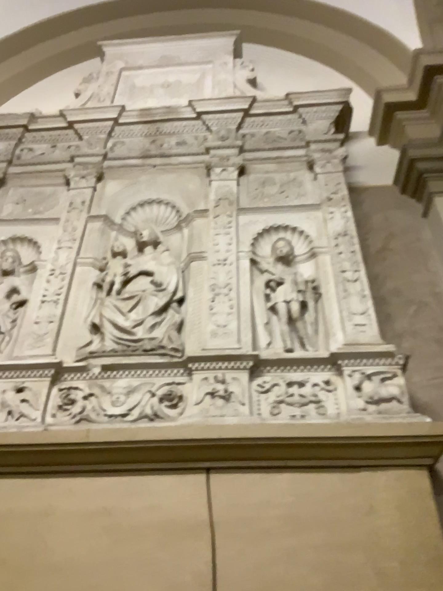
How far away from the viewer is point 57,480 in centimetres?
170

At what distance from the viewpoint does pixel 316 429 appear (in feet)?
5.38

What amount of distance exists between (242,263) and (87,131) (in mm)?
1435

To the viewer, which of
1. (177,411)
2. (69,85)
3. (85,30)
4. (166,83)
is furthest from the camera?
(85,30)

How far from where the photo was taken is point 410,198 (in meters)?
2.73

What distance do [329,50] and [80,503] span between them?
340 centimetres

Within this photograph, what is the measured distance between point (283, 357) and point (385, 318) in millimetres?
607

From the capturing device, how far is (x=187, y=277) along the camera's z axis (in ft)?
7.62

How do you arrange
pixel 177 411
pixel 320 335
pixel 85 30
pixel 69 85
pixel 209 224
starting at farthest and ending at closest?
pixel 85 30 → pixel 69 85 → pixel 209 224 → pixel 320 335 → pixel 177 411

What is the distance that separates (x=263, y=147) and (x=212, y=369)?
1506 mm

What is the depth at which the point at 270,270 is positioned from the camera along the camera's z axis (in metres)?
2.33

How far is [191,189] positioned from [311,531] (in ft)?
6.00

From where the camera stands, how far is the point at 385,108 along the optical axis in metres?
2.98

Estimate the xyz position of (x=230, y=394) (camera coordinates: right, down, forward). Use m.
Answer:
(0.03, 0.38, 1.86)

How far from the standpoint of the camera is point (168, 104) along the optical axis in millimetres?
3053

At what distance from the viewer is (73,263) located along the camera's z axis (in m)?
2.41

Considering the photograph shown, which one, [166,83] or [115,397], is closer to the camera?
[115,397]

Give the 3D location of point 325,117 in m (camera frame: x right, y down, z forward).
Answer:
(0.60, -1.03, 2.91)

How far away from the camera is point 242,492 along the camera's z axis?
5.33ft

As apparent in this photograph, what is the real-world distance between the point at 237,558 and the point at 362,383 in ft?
2.44

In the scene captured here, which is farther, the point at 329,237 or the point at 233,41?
the point at 233,41

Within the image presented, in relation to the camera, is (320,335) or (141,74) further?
(141,74)

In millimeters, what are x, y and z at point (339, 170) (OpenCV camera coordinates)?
(624, -658, 2662)
